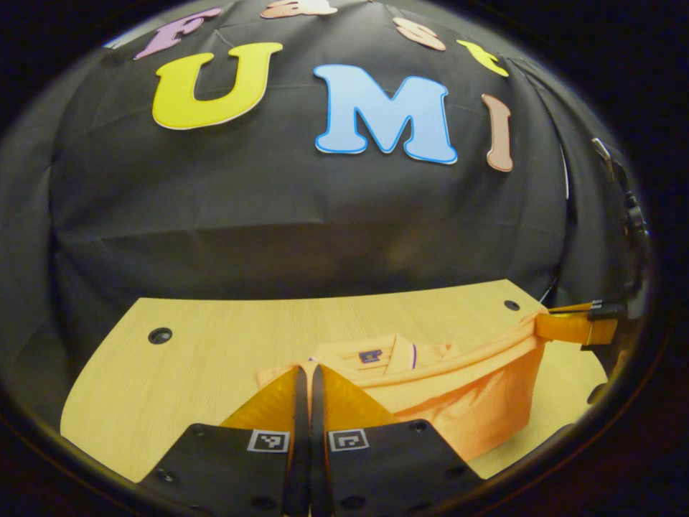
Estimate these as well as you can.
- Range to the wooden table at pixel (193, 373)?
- Approx. 26.9 cm
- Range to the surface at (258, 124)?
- Approx. 39.2 cm
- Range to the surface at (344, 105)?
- Approx. 40.7 cm
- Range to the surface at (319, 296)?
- Approx. 56.5 cm
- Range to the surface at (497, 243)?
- Approx. 64.7 cm
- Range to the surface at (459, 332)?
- Approx. 42.8 cm
